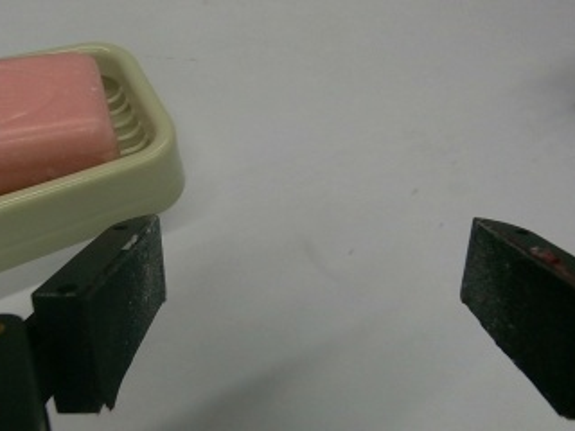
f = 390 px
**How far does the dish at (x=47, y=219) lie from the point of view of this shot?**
~5.6 inches

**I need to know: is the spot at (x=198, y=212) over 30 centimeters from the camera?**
No

